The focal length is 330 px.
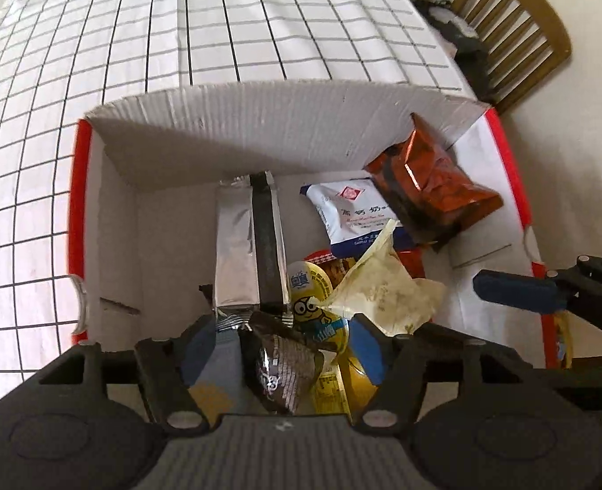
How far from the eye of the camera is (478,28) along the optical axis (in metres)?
0.793

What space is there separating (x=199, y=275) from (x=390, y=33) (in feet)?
1.219

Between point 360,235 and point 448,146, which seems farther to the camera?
point 448,146

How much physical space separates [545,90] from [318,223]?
36.33 inches

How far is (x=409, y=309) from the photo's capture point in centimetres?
18.1

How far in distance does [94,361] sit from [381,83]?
0.666 ft

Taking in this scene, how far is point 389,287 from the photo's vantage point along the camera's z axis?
181 mm

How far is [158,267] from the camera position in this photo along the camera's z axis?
0.237 metres

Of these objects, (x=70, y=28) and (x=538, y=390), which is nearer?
(x=538, y=390)

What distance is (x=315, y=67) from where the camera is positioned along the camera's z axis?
0.315 metres

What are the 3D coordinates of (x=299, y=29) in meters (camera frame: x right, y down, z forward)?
(0.002, -0.251, 0.329)

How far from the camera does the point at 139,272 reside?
0.230 m

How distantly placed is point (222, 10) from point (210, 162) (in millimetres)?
242

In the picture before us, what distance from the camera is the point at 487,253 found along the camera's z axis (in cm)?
23.1

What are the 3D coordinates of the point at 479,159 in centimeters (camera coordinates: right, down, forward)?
(14.0, -6.5, 22.6)

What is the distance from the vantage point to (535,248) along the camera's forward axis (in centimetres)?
18.6

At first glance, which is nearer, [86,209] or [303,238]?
[86,209]
